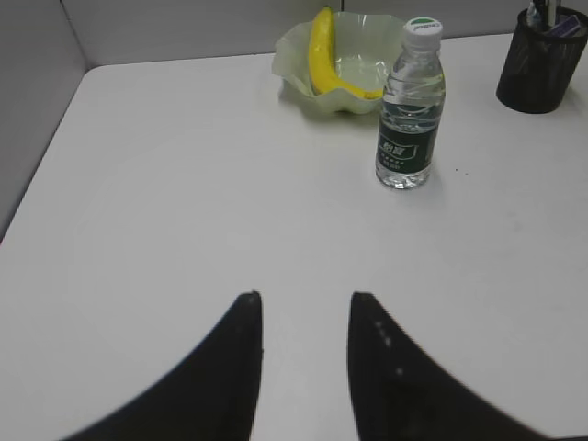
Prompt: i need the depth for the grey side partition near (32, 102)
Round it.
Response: 0.55 m

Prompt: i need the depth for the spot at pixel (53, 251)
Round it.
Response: 0.45 m

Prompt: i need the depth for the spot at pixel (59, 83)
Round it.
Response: 0.62 m

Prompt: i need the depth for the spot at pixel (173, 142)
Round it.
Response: 0.57 m

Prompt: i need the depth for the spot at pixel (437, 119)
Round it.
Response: 0.43 m

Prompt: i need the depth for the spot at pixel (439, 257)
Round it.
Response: 0.42 m

